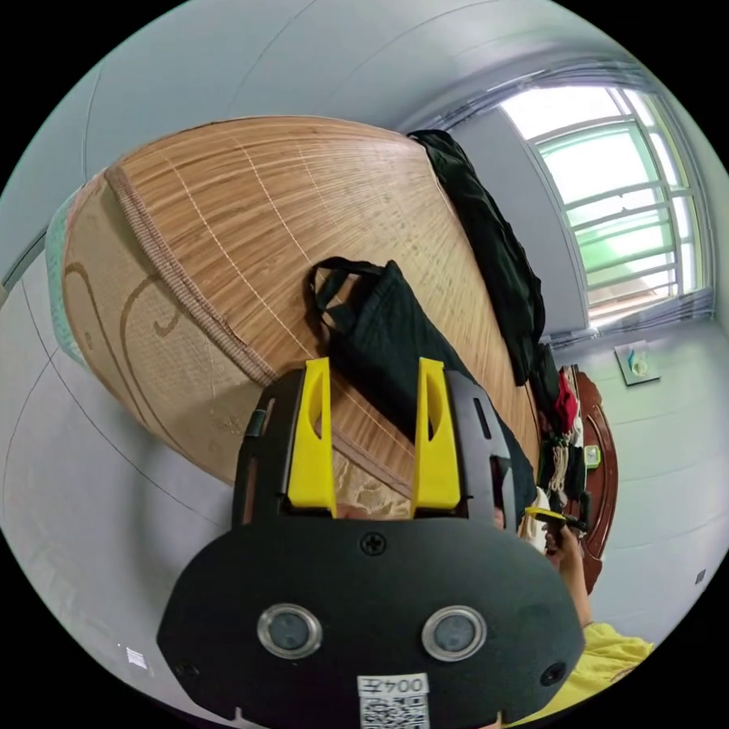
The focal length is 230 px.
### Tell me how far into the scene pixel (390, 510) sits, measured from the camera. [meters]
Roughly 0.291 meters from the viewpoint.

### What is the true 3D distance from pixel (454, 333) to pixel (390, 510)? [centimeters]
41.2 centimeters

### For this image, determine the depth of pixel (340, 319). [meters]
About 0.244 meters.

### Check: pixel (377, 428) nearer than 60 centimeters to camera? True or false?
true

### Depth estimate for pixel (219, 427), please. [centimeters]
Maybe 20.1 centimeters.

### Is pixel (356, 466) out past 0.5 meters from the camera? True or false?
false

